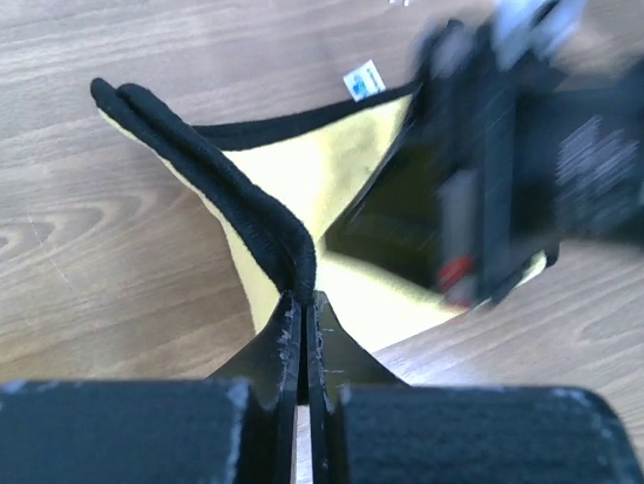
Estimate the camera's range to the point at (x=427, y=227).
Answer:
approximately 0.178 meters
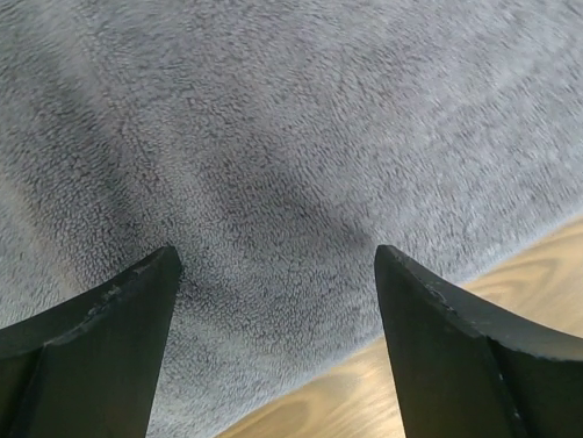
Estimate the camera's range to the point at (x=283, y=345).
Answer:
approximately 0.168 meters
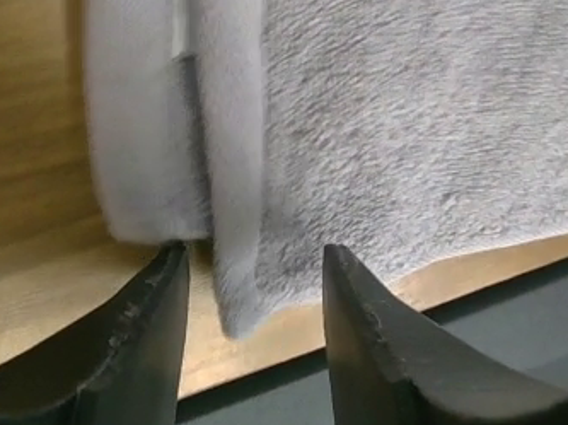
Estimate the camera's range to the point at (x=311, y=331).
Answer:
approximately 0.186 meters
